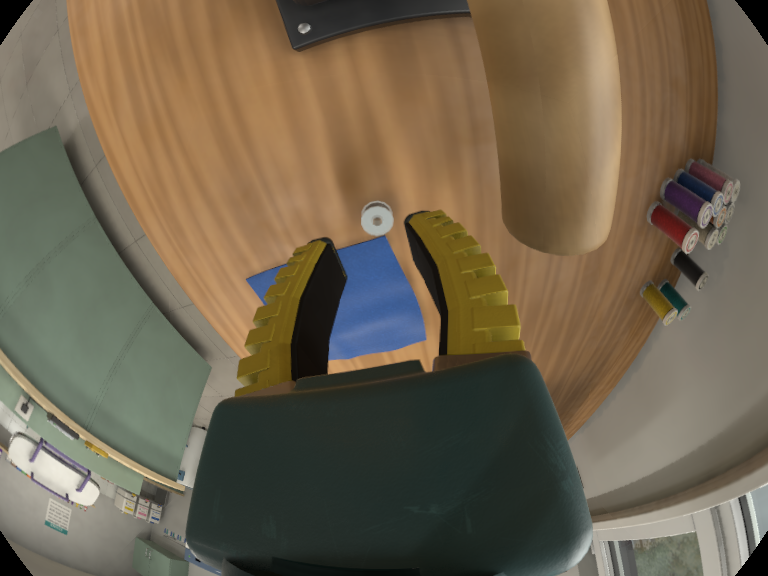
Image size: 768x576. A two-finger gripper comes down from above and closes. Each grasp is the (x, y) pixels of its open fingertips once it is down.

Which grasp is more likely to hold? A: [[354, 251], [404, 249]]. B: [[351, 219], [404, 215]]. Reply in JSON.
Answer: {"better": "B", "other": "misses"}

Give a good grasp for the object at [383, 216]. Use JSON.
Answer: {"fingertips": [[345, 218], [410, 214]]}

